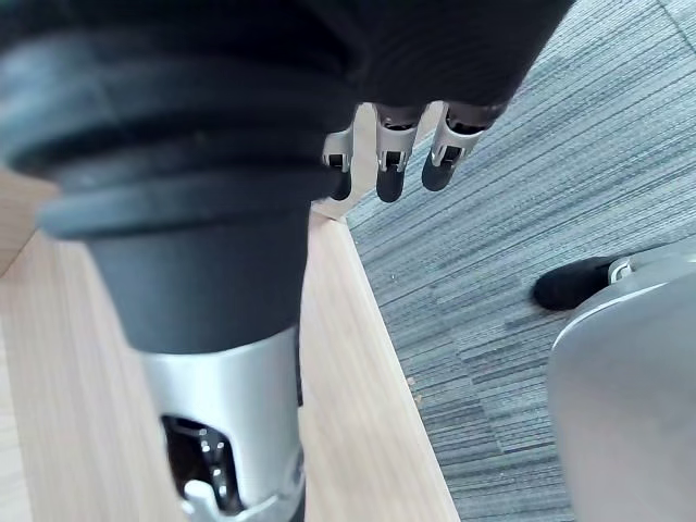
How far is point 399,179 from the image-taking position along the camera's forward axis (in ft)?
0.649

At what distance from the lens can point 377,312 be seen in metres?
0.662

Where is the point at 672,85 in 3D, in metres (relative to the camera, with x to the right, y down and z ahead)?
(0.485, -0.274, 0.453)

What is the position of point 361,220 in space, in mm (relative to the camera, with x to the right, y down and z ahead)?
(50, -116, 702)

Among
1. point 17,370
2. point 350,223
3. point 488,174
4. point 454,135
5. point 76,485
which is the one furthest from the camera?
point 350,223

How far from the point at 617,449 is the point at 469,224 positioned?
18.27 inches

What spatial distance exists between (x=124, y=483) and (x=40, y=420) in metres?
0.191

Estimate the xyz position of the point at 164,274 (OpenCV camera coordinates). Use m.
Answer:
(-0.032, 0.000, 0.060)

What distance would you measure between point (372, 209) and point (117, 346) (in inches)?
20.10

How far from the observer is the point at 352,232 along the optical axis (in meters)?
0.712

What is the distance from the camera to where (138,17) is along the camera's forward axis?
4.4 centimetres

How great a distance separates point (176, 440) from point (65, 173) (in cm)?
5.4

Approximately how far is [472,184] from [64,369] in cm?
66.2

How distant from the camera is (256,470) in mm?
71

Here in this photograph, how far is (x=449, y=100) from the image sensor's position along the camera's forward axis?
0.082 m

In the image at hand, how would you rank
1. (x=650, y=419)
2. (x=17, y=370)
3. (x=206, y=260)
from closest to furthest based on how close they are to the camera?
(x=206, y=260) → (x=650, y=419) → (x=17, y=370)

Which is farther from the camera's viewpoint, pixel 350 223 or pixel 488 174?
pixel 350 223

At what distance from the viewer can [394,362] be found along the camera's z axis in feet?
2.061

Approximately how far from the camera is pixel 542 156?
0.536 metres

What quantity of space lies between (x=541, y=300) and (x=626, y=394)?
0.398m

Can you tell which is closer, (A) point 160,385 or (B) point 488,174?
(A) point 160,385

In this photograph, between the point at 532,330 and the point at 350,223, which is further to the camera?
the point at 350,223

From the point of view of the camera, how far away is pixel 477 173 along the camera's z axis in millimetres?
586
